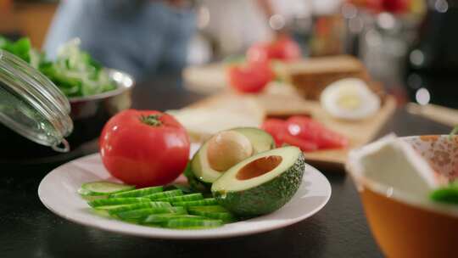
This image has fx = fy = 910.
Measured from the camera, the red tomato at <144, 148> is 81 cm away.
The distance between the lens and the spot at <73, 91> is 91 cm.
Seen from the camera, the spot at <21, 105> lies at a depth of 78 cm.
